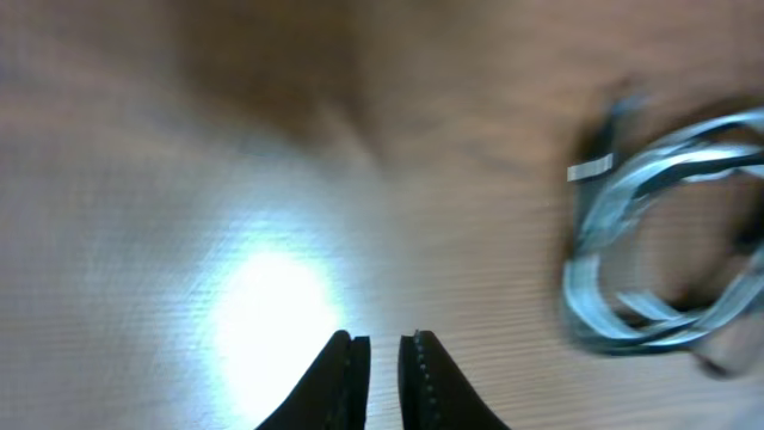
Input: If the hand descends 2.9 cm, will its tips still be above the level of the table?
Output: Yes.
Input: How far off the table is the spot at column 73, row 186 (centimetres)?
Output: About 0.0 cm.
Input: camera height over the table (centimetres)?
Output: About 13.5 cm.
